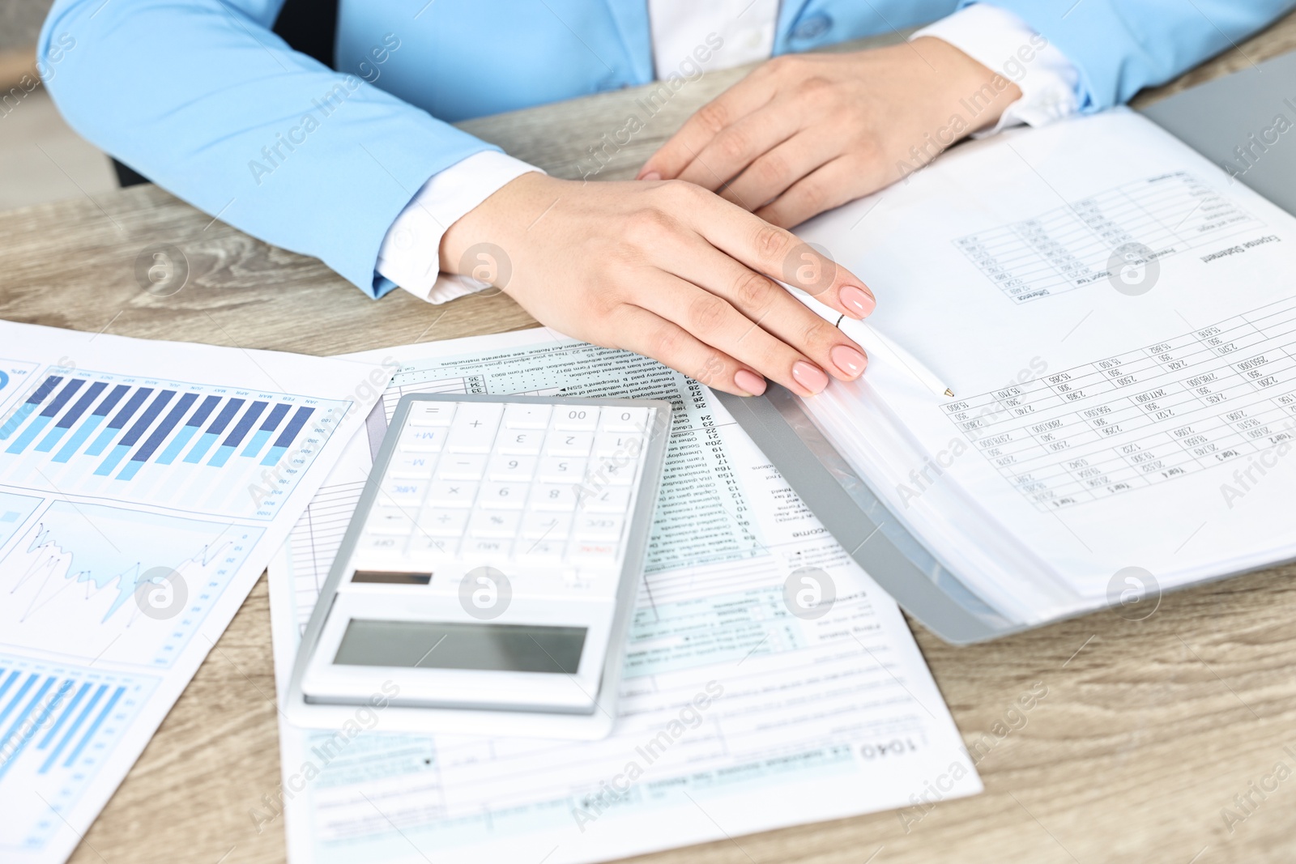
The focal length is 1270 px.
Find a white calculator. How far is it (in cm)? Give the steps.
Position in the image: (488, 568)
Opposite edges: (340, 725), (635, 399)
Size in pixels = √((635 - 340)² + (725 - 399)²) = 440 px
True size ≈ 18.0 cm
Distance from the camera = focal length × true size / size in pixels = 1270 × 18.0 / 440 = 52.0 cm
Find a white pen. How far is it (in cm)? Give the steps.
Position in the image: (872, 341)
Opposite edges: (781, 281), (952, 393)
Size in pixels = √((952 - 781)² + (393 - 281)²) = 204 px
True size ≈ 9.5 cm
Distance from the camera = focal length × true size / size in pixels = 1270 × 9.5 / 204 = 59.1 cm
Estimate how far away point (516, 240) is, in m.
0.677
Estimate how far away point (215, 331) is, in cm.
67.9
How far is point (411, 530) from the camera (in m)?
0.532
